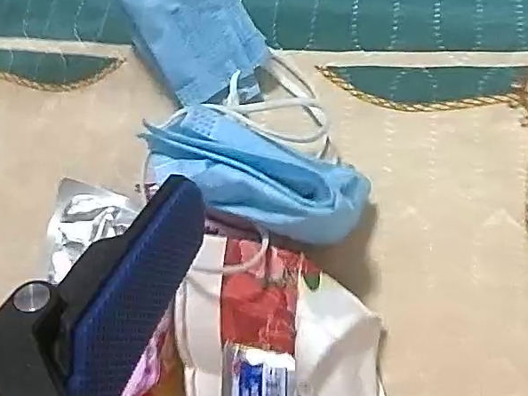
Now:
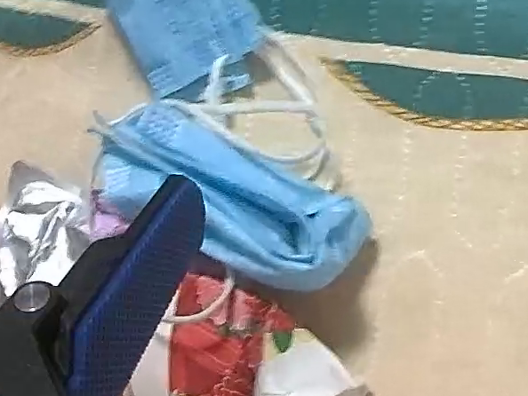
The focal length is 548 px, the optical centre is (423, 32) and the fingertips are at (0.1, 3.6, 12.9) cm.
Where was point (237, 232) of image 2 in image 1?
[274, 193]
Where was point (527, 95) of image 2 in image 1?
[481, 79]
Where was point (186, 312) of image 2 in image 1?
[233, 264]
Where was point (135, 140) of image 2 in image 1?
[180, 137]
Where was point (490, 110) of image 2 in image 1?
[452, 93]
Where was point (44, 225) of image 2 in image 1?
[93, 229]
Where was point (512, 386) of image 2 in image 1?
[499, 311]
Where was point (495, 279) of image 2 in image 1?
[473, 224]
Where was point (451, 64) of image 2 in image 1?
[418, 61]
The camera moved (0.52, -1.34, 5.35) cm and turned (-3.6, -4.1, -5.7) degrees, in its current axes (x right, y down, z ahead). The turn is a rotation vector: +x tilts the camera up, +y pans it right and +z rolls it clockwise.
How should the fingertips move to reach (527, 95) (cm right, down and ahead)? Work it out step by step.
Match in image 1: (481, 79)
Lens distortion: small
With the camera's turn undone = (481, 79) rotated by (3.6, 4.1, 5.7) degrees = (517, 52)
Disparity in y = 52 - 95 = -43 px
Pixels from centre = 52 - 32 = 20 px
Depth = (focal length · move down - pixels from centre · move ahead) / disparity = (548 · (-1.34) - 20 · 5.35) / (-43) = (-734.32 - 107) / (-43) = -841.32 / (-43) = 19.6 cm
Right of the camera = (x - centre x) · depth / focal length = (527 - 423) · 19.6 / 548 = 3.7 cm
Down from the camera = (y - centre y) · depth / focal length = (95 - 32) · 19.6 / 548 = 2.3 cm
Offset = (right, down, depth) - fingertips = (3.7, 2.3, 19.6) - (0.1, 3.6, 12.9) = (3.6, -1.3, 6.7) cm
Between the fingers? no
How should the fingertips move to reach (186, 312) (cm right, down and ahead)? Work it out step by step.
Match in image 1: (233, 264)
Lens distortion: too large to triangulate
Depth ≈ 13.5 cm
Right of the camera ≈ -7.0 cm
Down from the camera ≈ 8.2 cm
Offset = (right, down, depth) - fingertips = (-7.0, 8.2, 13.5) - (0.1, 3.6, 12.9) = (-7.1, 4.6, 0.6) cm
Between the fingers? no
